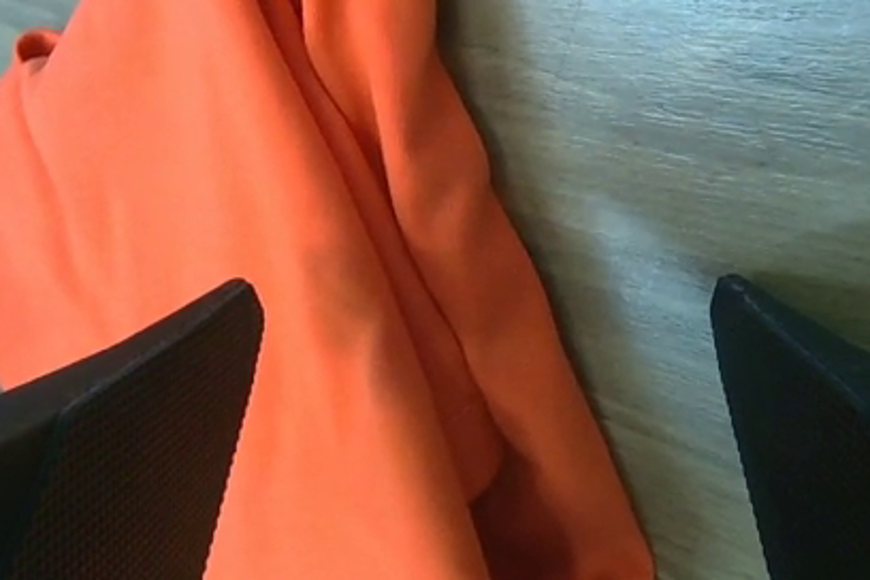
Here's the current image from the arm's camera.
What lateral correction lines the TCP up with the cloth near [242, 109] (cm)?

Left 5.0 centimetres

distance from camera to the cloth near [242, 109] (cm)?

17.1 centimetres

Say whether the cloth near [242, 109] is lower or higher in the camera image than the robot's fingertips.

Higher

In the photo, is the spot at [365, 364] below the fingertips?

Yes

